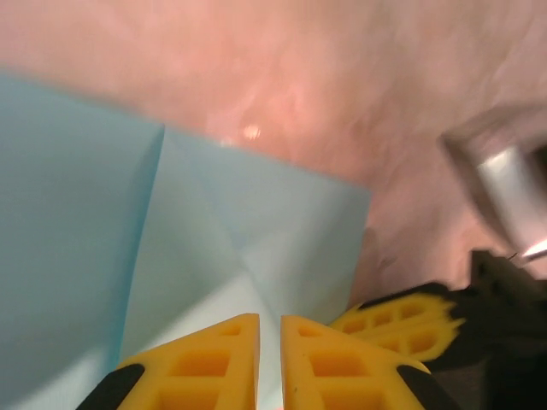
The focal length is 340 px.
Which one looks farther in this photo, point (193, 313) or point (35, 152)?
point (193, 313)

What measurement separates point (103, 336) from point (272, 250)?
0.06 meters

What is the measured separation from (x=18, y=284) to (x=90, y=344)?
0.086 feet

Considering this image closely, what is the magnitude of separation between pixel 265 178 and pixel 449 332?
0.08 meters

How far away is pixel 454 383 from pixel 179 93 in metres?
0.11

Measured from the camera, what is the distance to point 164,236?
0.11 meters

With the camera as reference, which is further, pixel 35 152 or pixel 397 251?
pixel 397 251

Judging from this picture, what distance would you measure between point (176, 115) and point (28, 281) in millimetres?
62

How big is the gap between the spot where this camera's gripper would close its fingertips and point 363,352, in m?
0.03

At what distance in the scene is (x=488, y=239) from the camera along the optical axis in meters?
0.22

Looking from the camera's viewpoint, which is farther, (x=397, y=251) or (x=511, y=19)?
(x=511, y=19)

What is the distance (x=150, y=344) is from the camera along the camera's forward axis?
107 millimetres

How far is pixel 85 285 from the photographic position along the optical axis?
95 mm

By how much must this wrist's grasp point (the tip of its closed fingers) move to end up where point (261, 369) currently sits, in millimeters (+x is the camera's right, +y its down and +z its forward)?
(-3, 29, 37)

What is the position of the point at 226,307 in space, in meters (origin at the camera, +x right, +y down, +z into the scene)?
(-0.015, 0.036, 0.120)

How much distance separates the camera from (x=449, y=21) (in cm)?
17.8

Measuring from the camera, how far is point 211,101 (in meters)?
0.11

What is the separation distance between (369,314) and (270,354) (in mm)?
43

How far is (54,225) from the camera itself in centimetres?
8.9

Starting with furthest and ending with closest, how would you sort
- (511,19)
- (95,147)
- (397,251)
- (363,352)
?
(511,19) > (397,251) > (95,147) > (363,352)

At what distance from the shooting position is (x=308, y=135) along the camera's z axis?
13.4 cm

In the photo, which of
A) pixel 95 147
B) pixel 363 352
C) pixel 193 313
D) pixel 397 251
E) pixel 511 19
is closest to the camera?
pixel 363 352

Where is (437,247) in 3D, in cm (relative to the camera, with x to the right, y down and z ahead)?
(9.6, 2.2, 19.1)

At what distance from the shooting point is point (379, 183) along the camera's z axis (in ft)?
0.52

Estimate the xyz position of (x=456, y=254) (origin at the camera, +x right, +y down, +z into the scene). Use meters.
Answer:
(0.115, 0.029, 0.203)

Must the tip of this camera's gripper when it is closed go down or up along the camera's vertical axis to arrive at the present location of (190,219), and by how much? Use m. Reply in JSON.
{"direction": "up", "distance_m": 0.031}

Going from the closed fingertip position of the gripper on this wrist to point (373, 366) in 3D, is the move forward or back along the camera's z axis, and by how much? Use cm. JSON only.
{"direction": "back", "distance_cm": 2.9}
